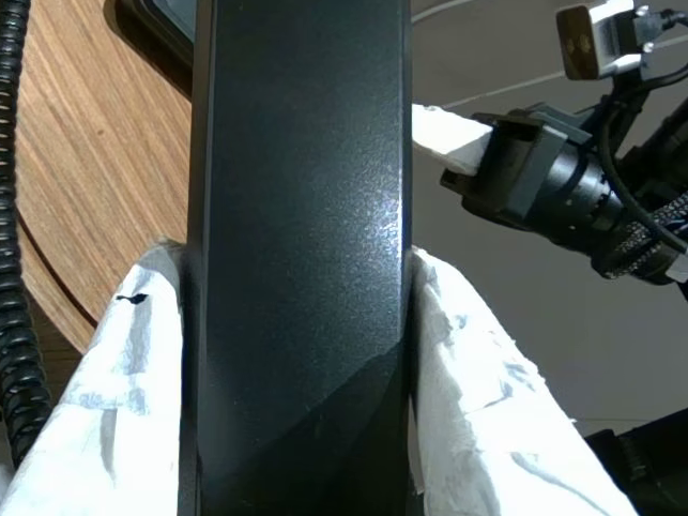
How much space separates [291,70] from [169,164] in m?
0.263

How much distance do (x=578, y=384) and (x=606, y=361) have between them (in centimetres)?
4.9

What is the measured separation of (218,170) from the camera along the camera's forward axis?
9.9cm

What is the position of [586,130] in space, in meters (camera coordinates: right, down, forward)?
(0.129, -0.068, 0.407)

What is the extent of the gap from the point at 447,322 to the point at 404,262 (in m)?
0.013

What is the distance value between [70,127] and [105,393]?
0.847 ft

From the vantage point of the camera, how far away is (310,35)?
0.103 m

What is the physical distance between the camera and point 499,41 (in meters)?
1.014

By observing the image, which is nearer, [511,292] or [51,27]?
[51,27]

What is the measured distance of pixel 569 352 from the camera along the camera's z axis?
3.411ft

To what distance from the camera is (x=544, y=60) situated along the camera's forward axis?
1.086 meters

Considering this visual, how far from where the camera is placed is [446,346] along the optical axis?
0.089 meters

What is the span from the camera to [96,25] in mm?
320

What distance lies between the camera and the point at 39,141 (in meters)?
0.285

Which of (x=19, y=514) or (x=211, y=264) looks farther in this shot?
(x=211, y=264)

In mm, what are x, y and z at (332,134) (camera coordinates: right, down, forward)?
(-2, -18, 102)

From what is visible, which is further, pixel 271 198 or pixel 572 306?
pixel 572 306

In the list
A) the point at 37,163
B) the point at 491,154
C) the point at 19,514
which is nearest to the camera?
the point at 19,514

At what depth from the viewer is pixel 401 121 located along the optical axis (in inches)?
4.12

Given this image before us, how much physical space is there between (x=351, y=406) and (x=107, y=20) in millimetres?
287

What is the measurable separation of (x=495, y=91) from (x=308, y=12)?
113.2 cm

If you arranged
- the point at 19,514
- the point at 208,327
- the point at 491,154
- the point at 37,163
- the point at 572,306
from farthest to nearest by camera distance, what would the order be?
the point at 572,306 → the point at 491,154 → the point at 37,163 → the point at 208,327 → the point at 19,514

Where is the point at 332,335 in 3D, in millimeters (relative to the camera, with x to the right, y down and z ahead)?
(-2, 11, 98)
